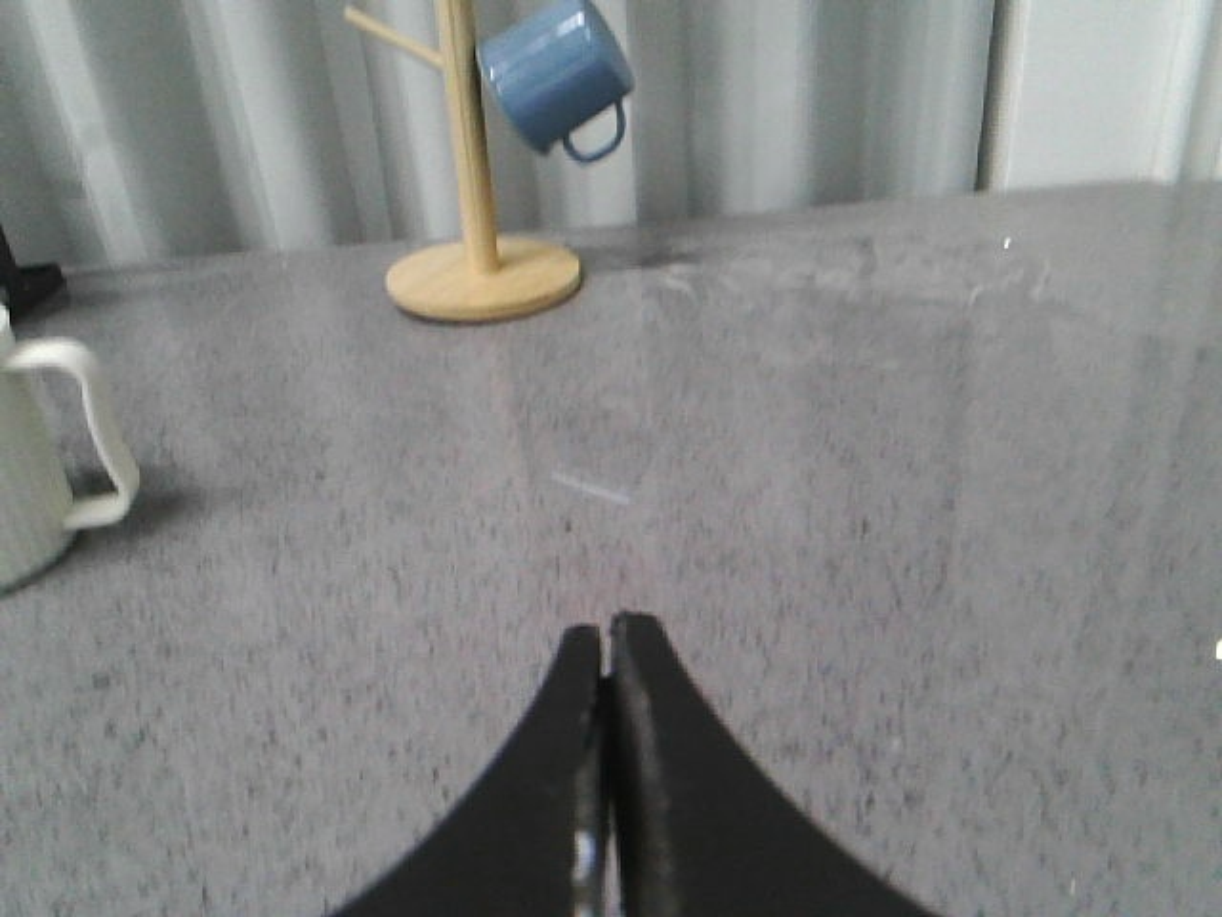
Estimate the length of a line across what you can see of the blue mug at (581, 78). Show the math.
Actual span ≈ 7.5 cm
Endpoints: (508, 118), (622, 56)
Apparent span = √((622 - 508)² + (118 - 56)²) = 130 px
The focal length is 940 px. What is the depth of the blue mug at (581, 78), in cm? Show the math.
Depth = focal length × actual span / apparent span = 940 × 7.5 / 130 = 54.2 cm
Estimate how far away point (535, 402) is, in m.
0.470
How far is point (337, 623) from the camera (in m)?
0.330
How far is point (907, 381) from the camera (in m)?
0.460
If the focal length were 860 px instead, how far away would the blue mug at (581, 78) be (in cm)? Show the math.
Depth = focal length × actual span / apparent span = 860 × 7.5 / 130 = 49.6 cm
